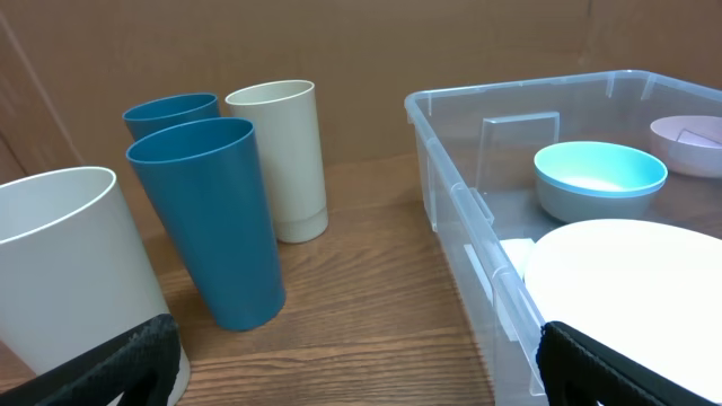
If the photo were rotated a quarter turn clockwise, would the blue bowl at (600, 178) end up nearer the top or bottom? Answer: Bottom
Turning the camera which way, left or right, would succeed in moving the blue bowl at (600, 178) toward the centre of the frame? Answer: Right
